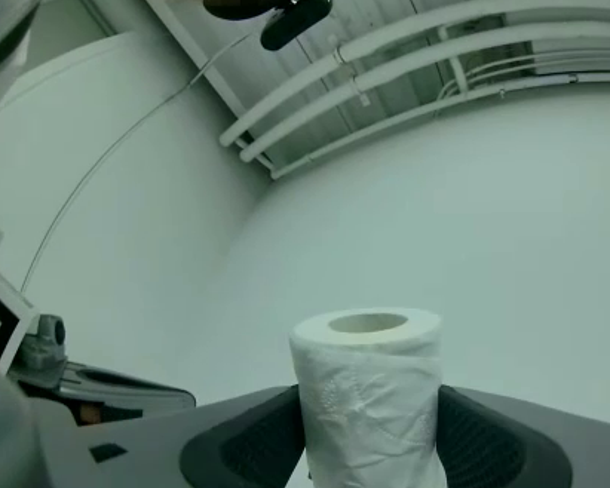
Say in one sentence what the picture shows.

The picture shows a white paper roll held between two dark gripper fingers, in front of a pale wall with pipes along the ceiling.

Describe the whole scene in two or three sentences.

A gripper with two dark, padded fingers holds a white paper roll upright at the bottom of the view. Behind it is a large, plain pale wall, with white pipes running beneath a ribbed ceiling at the top. Grey and black equipment shows at the lower left, a thin cable runs up the left side, and a dark object is partly visible at the top edge.

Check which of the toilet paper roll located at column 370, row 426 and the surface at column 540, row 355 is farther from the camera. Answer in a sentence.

Ranking the toilet paper roll located at column 370, row 426 and the surface at column 540, row 355 by depth, the farther comes out as the surface at column 540, row 355.

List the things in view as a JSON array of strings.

["white paper roll", "gripper fingers", "pale wall", "ceiling", "white pipes", "thin cable", "grey and black equipment", "dark object at the top edge"]

